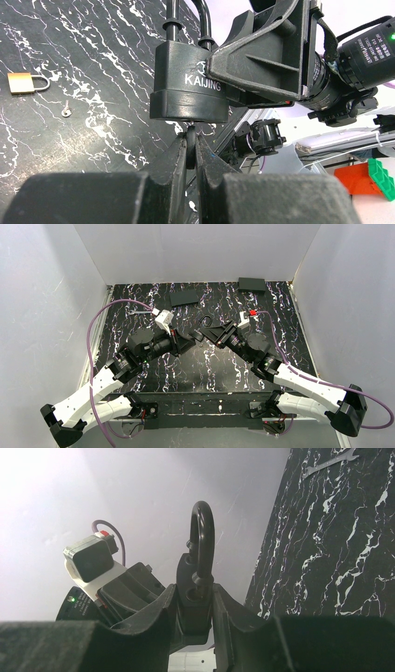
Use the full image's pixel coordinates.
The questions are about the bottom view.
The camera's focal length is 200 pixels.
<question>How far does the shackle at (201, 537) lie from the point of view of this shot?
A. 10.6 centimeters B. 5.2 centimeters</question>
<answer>A</answer>
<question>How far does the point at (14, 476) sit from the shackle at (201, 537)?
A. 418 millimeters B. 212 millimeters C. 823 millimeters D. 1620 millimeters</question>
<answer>C</answer>
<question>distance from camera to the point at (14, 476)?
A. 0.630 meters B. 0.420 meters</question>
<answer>A</answer>
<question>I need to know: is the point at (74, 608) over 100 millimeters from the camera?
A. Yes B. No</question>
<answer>A</answer>
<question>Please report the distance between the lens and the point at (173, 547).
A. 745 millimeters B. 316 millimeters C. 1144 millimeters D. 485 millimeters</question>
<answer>A</answer>
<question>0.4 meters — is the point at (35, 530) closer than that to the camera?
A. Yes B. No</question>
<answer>B</answer>
